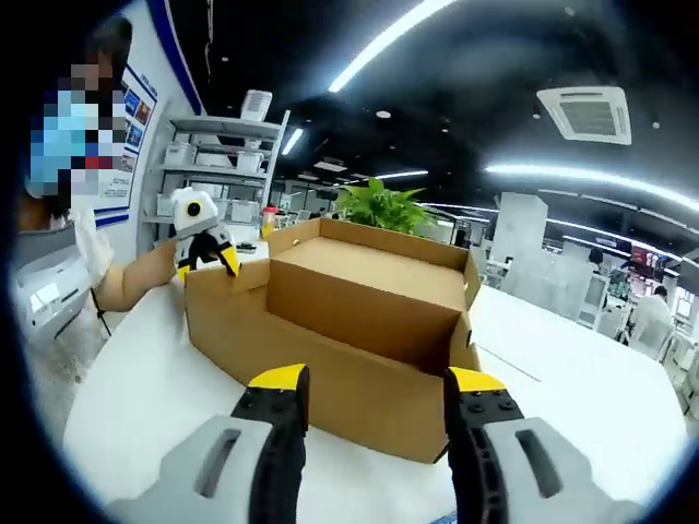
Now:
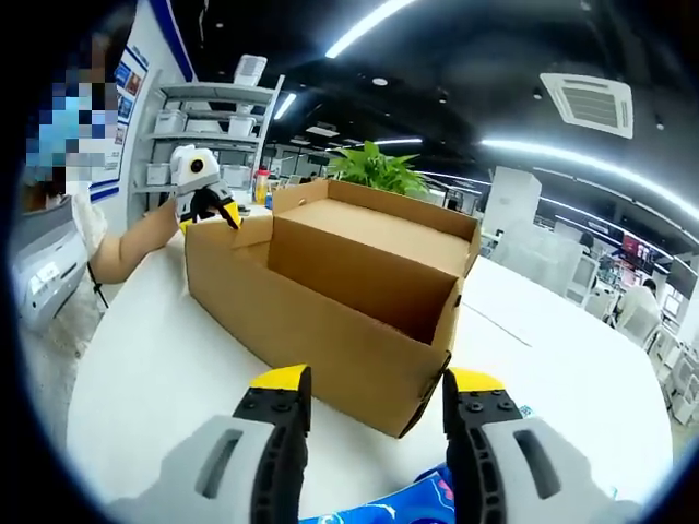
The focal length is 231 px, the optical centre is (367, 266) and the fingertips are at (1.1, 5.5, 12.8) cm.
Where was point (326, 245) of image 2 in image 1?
[320, 285]
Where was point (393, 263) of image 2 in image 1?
[391, 301]
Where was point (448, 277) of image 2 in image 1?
[451, 312]
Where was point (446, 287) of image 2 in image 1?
[450, 323]
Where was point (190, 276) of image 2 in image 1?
[190, 322]
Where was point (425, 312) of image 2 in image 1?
[432, 349]
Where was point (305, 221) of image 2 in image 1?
[299, 262]
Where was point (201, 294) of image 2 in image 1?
[201, 340]
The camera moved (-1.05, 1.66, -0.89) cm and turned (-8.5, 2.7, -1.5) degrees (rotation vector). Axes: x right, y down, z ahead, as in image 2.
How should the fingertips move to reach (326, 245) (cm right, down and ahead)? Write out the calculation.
Same point in image 1: (320, 285)
Lens distortion: too large to triangulate
Estimated depth ~ 29.8 cm
Right of the camera ~ -5.5 cm
Down from the camera ~ -2.8 cm
From the fingertips = (right, down, depth) - fingertips = (-5.5, -2.8, 29.8) - (1.1, 5.5, 12.8) = (-6.6, -8.3, 17.0) cm
Between the fingers? no
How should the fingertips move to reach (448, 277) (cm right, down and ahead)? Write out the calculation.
Same point in image 1: (451, 312)
Lens distortion: too large to triangulate
Estimated depth ~ 24.6 cm
Right of the camera ~ 9.0 cm
Down from the camera ~ 1.3 cm
From the fingertips = (right, down, depth) - fingertips = (9.0, 1.3, 24.6) - (1.1, 5.5, 12.8) = (7.9, -4.2, 11.8) cm
Between the fingers? no
